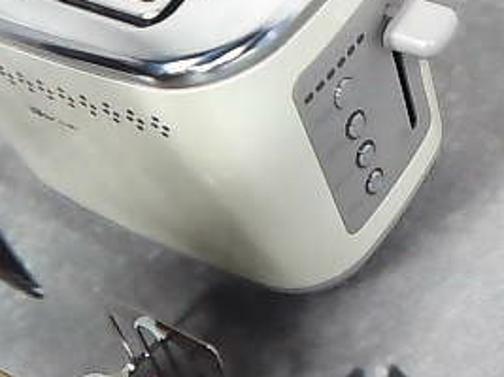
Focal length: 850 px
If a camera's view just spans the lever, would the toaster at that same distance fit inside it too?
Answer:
no
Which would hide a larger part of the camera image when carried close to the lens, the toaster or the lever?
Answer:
the toaster
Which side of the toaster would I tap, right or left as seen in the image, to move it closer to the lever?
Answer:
left
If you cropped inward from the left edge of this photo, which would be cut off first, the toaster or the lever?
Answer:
the toaster
